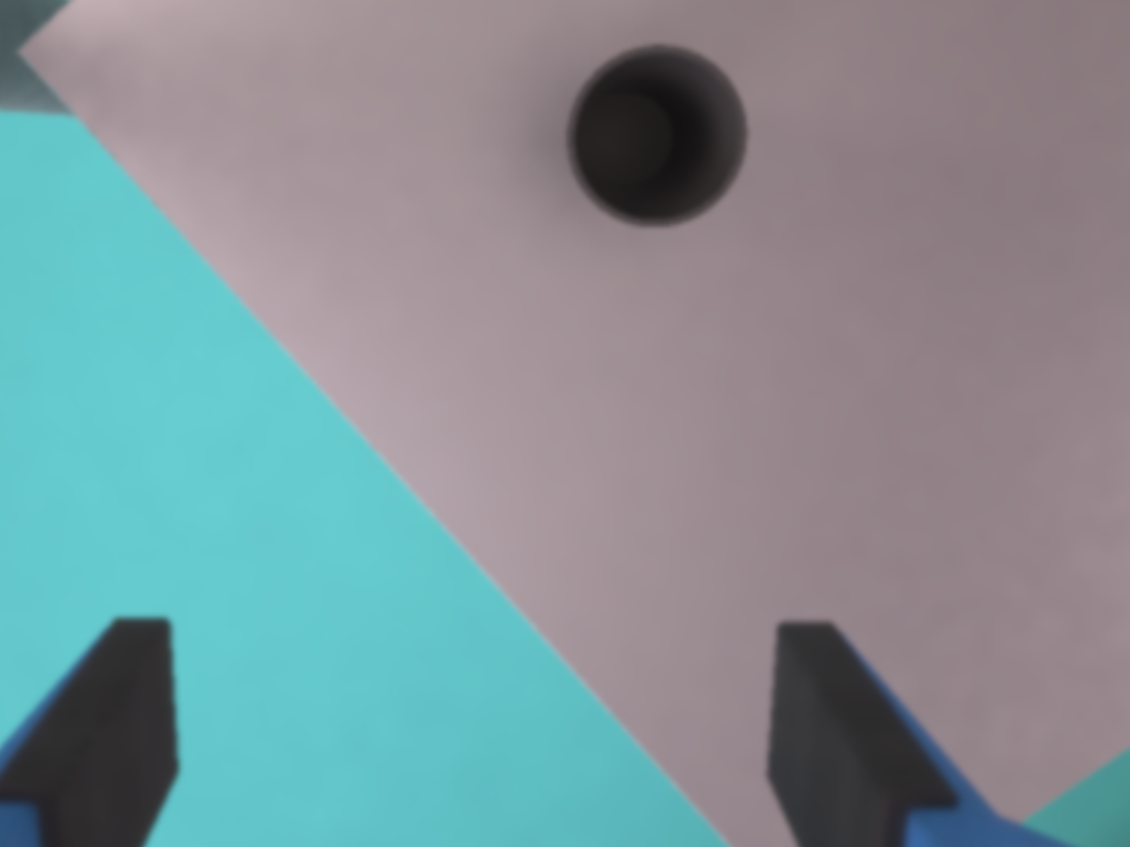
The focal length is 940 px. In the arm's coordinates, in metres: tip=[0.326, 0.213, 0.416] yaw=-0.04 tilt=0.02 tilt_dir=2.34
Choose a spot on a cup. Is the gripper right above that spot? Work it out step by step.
Cup: pixel (656, 137)
Where the gripper would land: (488, 272)
Error right in the image ≈ 0.079 m
Error up in the image ≈ 0.066 m
Image right, in the arm's axes = (cos(yaw), sin(yaw)) = (cos(-0.04), sin(-0.04)) = (0.999, -0.040)
Image up, in the arm's axes = (-sin(yaw), cos(yaw)) = (0.040, 0.999)
Move = error right * image right + error up * image up = 0.079 * (0.999, -0.040) + 0.066 * (0.040, 0.999) = (0.082, 0.063) m
Target = tip + move = (0.326, 0.213) + (0.082, 0.063) = (0.408, 0.276) m
Length of the move = sqrt(0.082^2 + 0.063^2) = 0.103 m
Lined up (within 0.02 m)? 0.103 >= 0.02, so no
